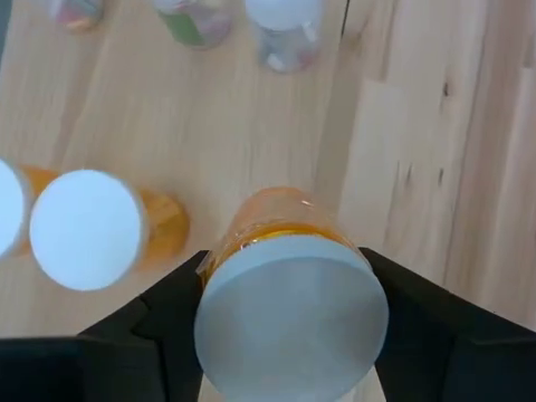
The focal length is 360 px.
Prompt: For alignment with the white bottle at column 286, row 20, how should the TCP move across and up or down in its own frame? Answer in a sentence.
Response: In gripper coordinates, pointing the fingers straight at the white bottle at column 286, row 20 calls for a shift of 0.7 centimeters to the right and 7.7 centimeters up.

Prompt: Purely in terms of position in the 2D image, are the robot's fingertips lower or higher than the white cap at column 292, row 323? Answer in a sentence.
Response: The robot's fingertips are higher in the 2D image.

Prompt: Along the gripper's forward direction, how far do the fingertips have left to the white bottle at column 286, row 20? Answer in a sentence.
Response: To be level with the white bottle at column 286, row 20, the gripper must still advance 7.9 centimeters.

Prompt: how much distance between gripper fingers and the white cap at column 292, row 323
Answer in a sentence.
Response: From the fingertips, the distance to the white cap at column 292, row 323 comes to 3.5 centimeters.

